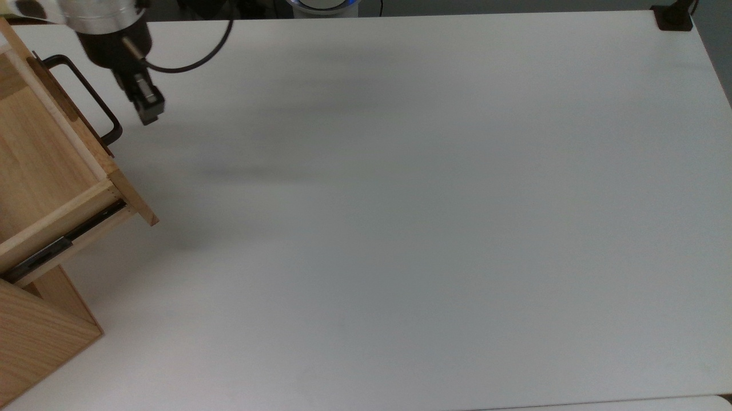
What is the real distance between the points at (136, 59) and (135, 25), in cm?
3.9
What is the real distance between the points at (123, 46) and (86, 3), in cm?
6.7
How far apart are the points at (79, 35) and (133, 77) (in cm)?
6.9
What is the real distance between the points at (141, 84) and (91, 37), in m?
0.075
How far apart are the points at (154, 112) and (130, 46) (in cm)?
13.4
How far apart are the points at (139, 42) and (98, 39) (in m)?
0.043
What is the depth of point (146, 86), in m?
0.604
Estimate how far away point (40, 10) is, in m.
0.516
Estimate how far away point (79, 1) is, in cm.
48.9
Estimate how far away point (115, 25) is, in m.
0.524
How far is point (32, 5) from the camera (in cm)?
51.3
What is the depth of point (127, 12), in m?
0.524
